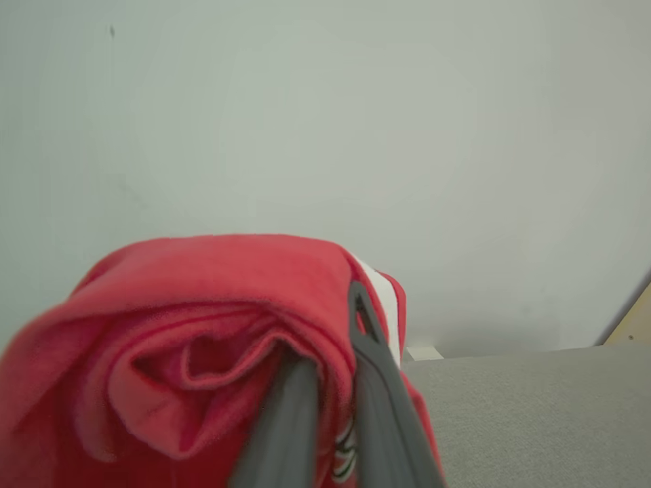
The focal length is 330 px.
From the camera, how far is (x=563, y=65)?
0.481 m

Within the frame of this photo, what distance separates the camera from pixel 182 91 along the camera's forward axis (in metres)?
0.375

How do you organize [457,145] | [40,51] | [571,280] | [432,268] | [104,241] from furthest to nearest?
[571,280] → [432,268] → [457,145] → [104,241] → [40,51]

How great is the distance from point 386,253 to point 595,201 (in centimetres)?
45.0

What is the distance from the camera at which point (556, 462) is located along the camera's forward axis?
0.823ft

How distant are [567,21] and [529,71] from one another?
0.267ft

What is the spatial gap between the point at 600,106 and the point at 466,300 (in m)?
0.403

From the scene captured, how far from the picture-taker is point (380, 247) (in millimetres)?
535

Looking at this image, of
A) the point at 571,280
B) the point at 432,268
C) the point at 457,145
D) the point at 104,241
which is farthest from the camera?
the point at 571,280

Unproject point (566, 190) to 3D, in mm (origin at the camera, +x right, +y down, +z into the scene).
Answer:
(443, -99, 589)

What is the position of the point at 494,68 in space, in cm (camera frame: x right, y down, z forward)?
(23.1, -24.1, 45.6)

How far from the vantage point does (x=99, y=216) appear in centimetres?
40.5

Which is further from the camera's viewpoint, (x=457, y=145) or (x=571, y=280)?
(x=571, y=280)

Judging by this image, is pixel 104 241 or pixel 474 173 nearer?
pixel 104 241

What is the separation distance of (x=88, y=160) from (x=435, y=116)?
0.431m

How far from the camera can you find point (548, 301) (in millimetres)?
730

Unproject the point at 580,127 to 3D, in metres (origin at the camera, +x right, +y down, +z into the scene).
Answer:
(0.428, -0.197, 0.539)

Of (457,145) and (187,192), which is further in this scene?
(457,145)

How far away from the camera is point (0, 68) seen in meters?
0.324

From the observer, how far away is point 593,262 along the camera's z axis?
0.709 metres

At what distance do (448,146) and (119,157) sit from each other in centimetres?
42.7

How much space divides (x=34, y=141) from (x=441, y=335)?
705mm

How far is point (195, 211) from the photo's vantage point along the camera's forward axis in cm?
43.4
